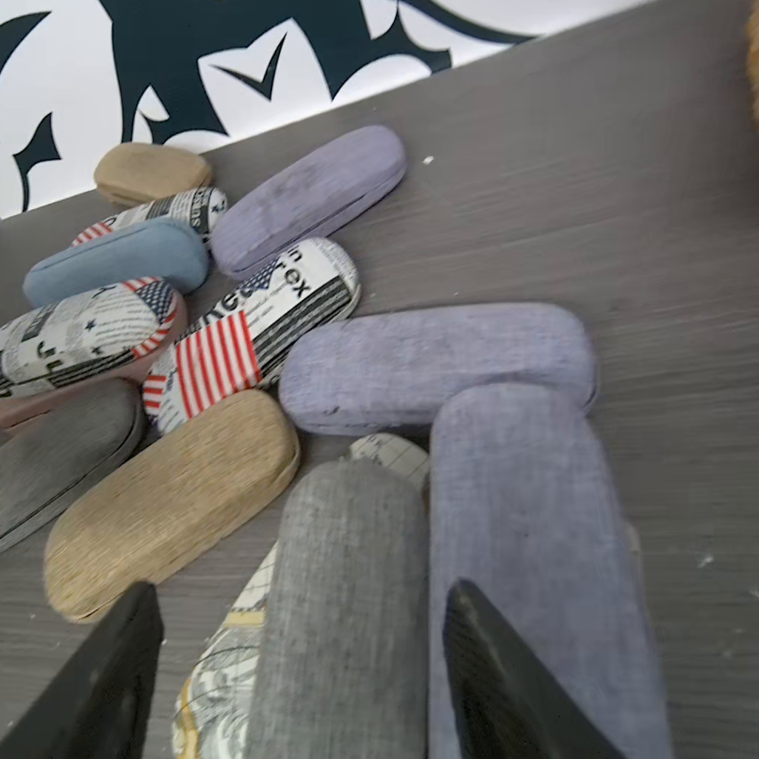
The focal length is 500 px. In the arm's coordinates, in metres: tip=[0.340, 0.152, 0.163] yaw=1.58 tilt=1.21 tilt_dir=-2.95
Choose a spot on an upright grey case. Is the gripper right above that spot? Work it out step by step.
Upright grey case: at (340, 608)
Where the gripper would land: (435, 672)
Offset right in the picture ≈ -0.026 m
Offset up in the picture ≈ 0.016 m
Picture right, in the arm's axes = (cos(yaw), sin(yaw)) = (cos(1.58), sin(1.58)) = (-0.009, 1.000)
Picture up, in the arm's axes = (-sin(yaw), cos(yaw)) = (-1.000, -0.009)
Move = offset right * picture right + offset up * picture up = -0.026 * (-0.009, 1.000) + 0.016 * (-1.000, -0.009) = (-0.016, -0.026) m
Goal = tip + move = (0.340, 0.152) + (-0.016, -0.026) = (0.324, 0.126) m
Distance to move = sqrt((-0.016)^2 + (-0.026)^2) = 0.031 m
Lined up (within 0.02 m)? 0.031 >= 0.02, so no
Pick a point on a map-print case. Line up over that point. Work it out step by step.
Map-print case: at (225, 670)
Where the gripper would land: (435, 672)
Offset right in the picture ≈ -0.091 m
Offset up in the picture ≈ 0.007 m
Picture right, in the arm's axes = (cos(yaw), sin(yaw)) = (cos(1.58), sin(1.58)) = (-0.009, 1.000)
Picture up, in the arm's axes = (-sin(yaw), cos(yaw)) = (-1.000, -0.009)
Move = offset right * picture right + offset up * picture up = -0.091 * (-0.009, 1.000) + 0.007 * (-1.000, -0.009) = (-0.006, -0.091) m
Goal = tip + move = (0.340, 0.152) + (-0.006, -0.091) = (0.334, 0.061) m
Distance to move = sqrt((-0.006)^2 + (-0.091)^2) = 0.091 m
Lined up before moving (within 0.02 m)? 0.091 >= 0.02, so no
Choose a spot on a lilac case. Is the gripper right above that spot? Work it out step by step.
Lilac case: at (531, 548)
Where the gripper would land: (435, 672)
Offset right in the picture ≈ 0.038 m
Offset up in the picture ≈ 0.029 m
Picture right, in the arm's axes = (cos(yaw), sin(yaw)) = (cos(1.58), sin(1.58)) = (-0.009, 1.000)
Picture up, in the arm's axes = (-sin(yaw), cos(yaw)) = (-1.000, -0.009)
Move = offset right * picture right + offset up * picture up = 0.038 * (-0.009, 1.000) + 0.029 * (-1.000, -0.009) = (-0.029, 0.038) m
Goal = tip + move = (0.340, 0.152) + (-0.029, 0.038) = (0.311, 0.190) m
Distance to move = sqrt((-0.029)^2 + 0.038^2) = 0.048 m
Lined up (within 0.02 m)? 0.048 >= 0.02, so no
